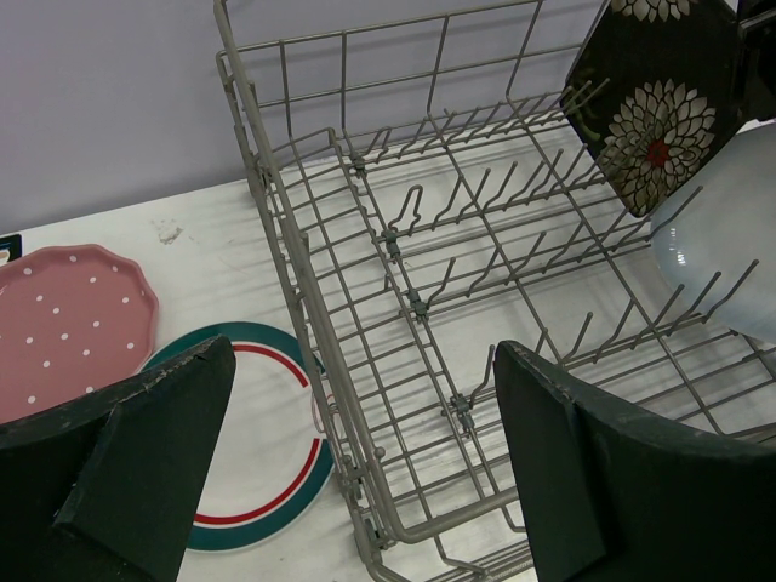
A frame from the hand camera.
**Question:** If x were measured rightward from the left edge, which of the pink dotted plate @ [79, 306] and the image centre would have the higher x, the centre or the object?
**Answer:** The centre.

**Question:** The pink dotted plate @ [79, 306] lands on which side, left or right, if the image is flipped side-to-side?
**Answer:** Right.

